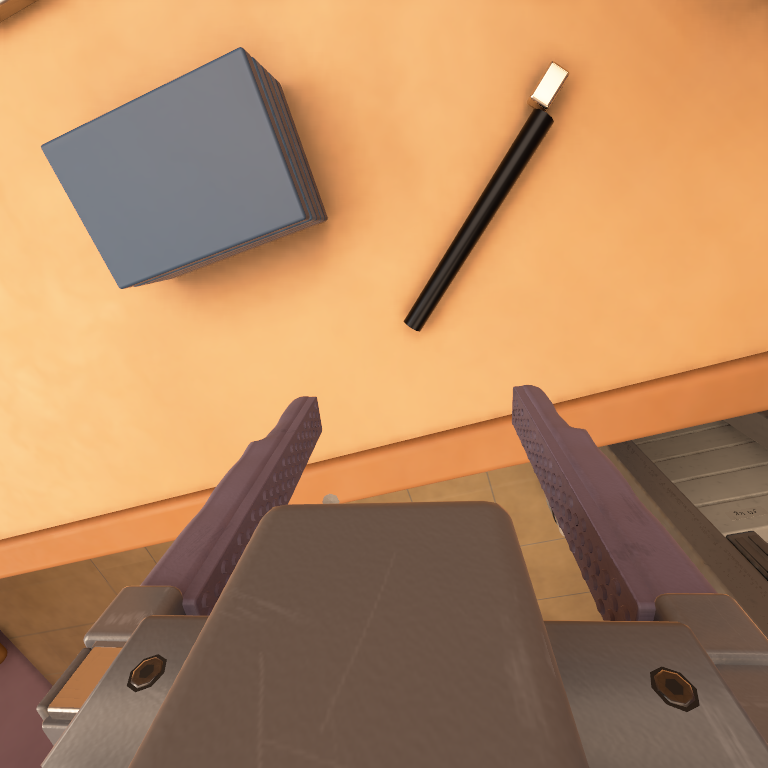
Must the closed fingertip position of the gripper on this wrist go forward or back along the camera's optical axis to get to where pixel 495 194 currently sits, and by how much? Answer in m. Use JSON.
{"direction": "forward", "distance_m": 0.097}

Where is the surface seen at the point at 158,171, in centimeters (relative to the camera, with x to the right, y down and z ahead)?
(-13.5, -12.7, 23.7)

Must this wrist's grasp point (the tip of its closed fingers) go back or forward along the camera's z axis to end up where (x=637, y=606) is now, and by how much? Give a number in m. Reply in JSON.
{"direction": "back", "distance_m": 0.099}

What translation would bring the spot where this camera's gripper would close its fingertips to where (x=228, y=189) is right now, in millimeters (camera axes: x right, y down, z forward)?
(-106, -127, 69)

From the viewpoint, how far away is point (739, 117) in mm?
251

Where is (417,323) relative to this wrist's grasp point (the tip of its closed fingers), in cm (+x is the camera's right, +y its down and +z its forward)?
(1.3, -5.7, 13.5)

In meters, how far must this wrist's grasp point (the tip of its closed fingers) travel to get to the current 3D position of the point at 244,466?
0.074

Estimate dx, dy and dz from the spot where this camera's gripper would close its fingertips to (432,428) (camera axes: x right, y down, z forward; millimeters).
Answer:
(31, 29, 185)

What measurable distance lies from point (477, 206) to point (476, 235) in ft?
0.061

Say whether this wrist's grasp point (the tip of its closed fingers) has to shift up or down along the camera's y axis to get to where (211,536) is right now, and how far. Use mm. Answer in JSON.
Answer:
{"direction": "down", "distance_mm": 25}

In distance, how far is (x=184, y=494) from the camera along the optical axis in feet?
1.335

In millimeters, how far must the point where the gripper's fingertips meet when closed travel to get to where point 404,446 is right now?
193

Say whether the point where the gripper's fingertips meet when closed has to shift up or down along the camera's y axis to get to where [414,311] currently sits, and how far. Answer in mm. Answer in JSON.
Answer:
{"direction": "up", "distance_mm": 66}

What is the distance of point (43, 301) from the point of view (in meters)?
0.340

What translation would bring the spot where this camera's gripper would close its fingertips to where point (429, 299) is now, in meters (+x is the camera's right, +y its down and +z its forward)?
(0.021, -0.074, 0.127)

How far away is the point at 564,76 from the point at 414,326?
17.8 cm

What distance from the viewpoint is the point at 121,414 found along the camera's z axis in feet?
1.235

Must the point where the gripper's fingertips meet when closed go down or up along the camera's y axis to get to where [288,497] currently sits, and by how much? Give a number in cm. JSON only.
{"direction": "down", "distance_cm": 2.6}

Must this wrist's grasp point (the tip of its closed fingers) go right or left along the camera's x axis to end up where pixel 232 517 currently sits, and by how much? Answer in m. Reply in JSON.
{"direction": "left", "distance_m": 0.051}
